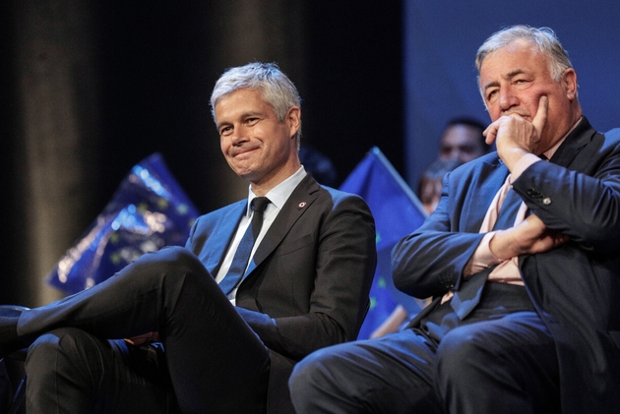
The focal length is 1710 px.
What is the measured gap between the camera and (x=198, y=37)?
9.23 meters

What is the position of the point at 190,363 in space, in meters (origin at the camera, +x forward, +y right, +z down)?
(4.14, -0.29, 0.38)

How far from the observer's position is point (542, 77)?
4.50 m

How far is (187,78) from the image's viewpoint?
9.23m

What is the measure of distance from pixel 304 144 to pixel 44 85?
1.44 metres

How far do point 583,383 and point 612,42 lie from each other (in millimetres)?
4326

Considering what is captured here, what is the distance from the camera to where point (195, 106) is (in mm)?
9211

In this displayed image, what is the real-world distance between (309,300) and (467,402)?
1392 millimetres

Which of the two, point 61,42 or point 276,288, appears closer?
point 276,288

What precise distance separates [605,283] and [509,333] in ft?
1.15

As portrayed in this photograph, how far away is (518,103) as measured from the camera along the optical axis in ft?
14.8

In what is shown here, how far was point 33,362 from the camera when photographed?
4051mm

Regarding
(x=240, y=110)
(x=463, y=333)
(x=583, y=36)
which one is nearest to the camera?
(x=463, y=333)

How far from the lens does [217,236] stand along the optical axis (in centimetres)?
545

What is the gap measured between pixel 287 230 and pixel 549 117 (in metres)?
0.92

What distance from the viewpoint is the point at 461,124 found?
8680 millimetres

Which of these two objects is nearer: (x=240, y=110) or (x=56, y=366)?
(x=56, y=366)

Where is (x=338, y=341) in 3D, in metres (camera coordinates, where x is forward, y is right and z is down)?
(4.61, 0.08, 0.36)

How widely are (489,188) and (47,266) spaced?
16.1 ft

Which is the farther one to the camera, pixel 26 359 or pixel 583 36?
pixel 583 36

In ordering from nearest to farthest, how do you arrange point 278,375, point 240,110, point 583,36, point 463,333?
point 463,333
point 278,375
point 240,110
point 583,36

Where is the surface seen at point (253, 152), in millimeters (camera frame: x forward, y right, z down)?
(5355, -177, -169)

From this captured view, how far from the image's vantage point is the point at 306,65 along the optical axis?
9.05 m
